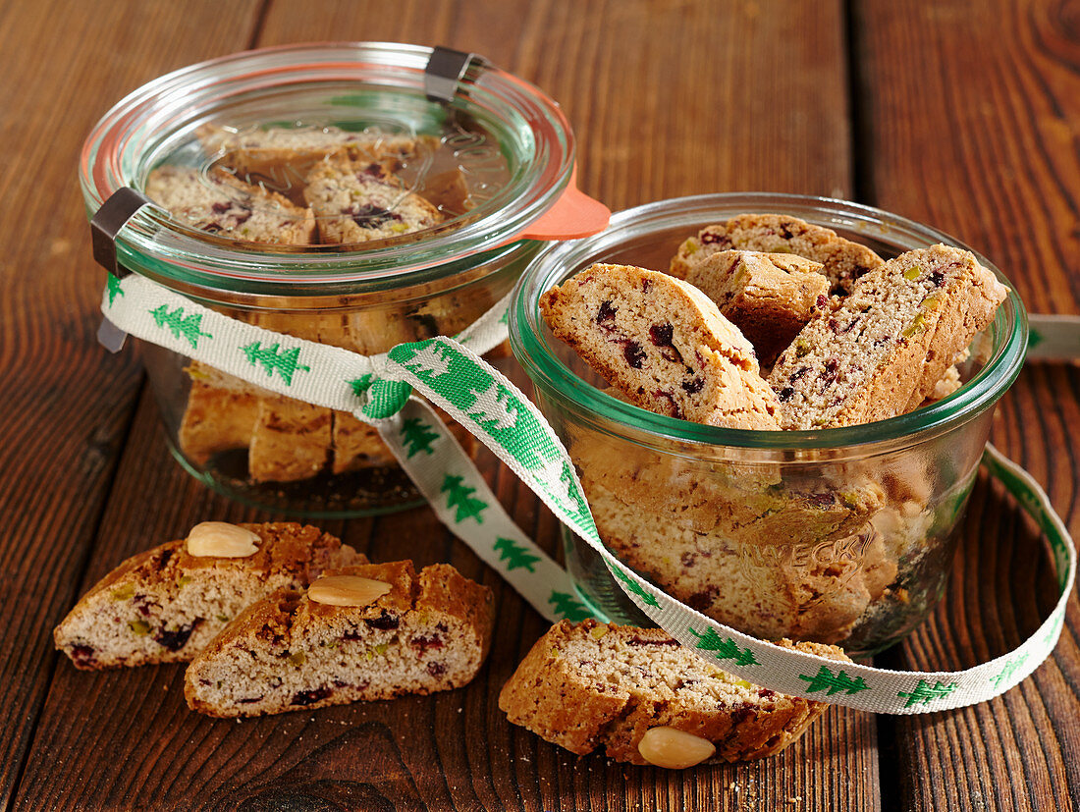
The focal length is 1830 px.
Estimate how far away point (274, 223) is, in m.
0.411
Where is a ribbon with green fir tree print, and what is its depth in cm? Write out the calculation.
Pixel: (555, 486)
Edge pixels: (109, 290), (1016, 682)
Span in pixels = √((1016 − 109)² + (682 − 290)²) = 988 px
Actual span ≈ 21.8 cm
Depth = focal length × actual span / span in pixels = 1830 × 21.8 / 988 = 40.4 cm
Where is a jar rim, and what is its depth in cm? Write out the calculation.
Pixel: (755, 439)
Edge pixels: (513, 304), (1023, 348)
Span in pixels = √((1023 − 513)² + (348 − 304)²) = 512 px
Actual span ≈ 10.6 cm
Depth = focal length × actual span / span in pixels = 1830 × 10.6 / 512 = 37.9 cm
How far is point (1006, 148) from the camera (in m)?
0.568
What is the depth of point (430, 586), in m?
0.392
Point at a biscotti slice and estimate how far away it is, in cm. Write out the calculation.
Pixel: (648, 694)
Edge pixels: (509, 681), (820, 714)
Span in pixels = √((820 − 509)² + (714 − 681)²) = 313 px
Actual span ≈ 6.4 cm
Depth = focal length × actual span / span in pixels = 1830 × 6.4 / 313 = 37.4 cm
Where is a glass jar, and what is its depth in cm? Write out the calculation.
Pixel: (326, 242)
Edge pixels: (166, 432), (477, 61)
Span in pixels = √((477 − 166)² + (432 − 61)²) = 484 px
Actual span ≈ 11.4 cm
Depth = focal length × actual span / span in pixels = 1830 × 11.4 / 484 = 43.1 cm
